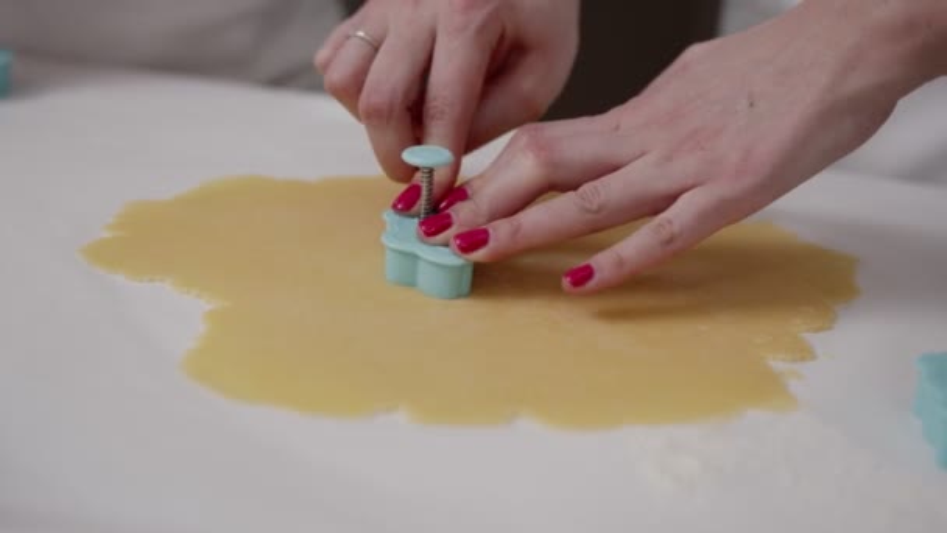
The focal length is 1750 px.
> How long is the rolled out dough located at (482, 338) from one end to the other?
Roughly 10.8 inches.
